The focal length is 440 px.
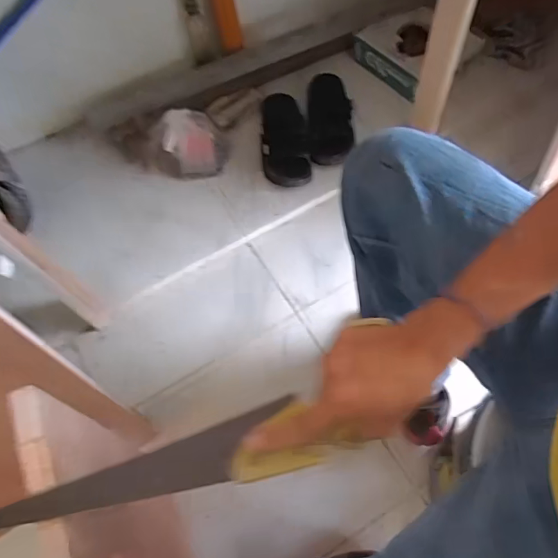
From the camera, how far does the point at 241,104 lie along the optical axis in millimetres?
1076

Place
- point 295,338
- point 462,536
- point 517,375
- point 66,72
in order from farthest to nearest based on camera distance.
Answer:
point 66,72
point 295,338
point 517,375
point 462,536

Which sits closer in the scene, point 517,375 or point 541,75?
point 517,375

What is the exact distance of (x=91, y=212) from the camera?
962 mm

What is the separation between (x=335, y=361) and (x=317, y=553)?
50.2 centimetres

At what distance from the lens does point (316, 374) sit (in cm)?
81.4

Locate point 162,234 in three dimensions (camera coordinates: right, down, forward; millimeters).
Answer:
(-236, -88, 956)

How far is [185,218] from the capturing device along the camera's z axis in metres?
0.968

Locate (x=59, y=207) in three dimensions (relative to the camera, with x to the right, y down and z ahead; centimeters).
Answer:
(-43.9, -13.8, 96.1)

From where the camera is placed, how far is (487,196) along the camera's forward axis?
0.454 metres

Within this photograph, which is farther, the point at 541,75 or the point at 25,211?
the point at 541,75

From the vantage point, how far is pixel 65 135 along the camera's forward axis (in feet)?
3.634

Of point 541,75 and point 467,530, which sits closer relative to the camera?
point 467,530

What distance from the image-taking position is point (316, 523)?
2.317 feet

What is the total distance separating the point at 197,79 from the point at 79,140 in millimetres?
302

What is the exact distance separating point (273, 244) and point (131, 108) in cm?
42.5

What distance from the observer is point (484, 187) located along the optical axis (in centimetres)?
45.9

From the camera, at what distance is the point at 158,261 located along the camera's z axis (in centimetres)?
93.7

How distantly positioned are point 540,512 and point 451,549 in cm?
7.9

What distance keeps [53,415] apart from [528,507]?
40.8cm

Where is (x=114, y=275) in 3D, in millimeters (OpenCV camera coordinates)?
(-322, -1, 917)

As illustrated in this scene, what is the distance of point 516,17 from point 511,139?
0.868ft

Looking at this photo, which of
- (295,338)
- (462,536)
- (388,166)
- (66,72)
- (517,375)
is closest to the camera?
(462,536)
